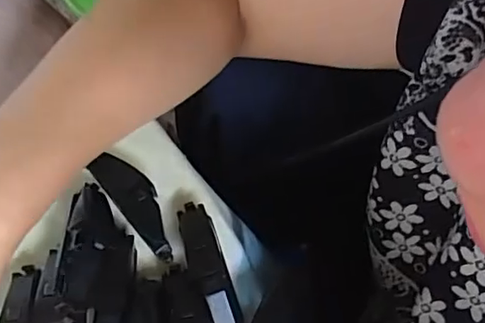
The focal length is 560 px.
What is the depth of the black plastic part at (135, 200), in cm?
31.7
